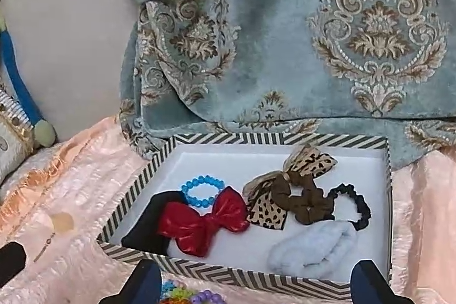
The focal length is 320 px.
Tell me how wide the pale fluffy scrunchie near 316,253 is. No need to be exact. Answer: About 0.07 meters.
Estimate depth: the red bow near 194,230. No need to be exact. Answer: About 0.37 meters.
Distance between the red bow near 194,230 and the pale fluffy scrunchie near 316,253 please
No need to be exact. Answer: About 0.15 meters.
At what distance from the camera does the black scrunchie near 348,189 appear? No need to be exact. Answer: About 0.38 meters.
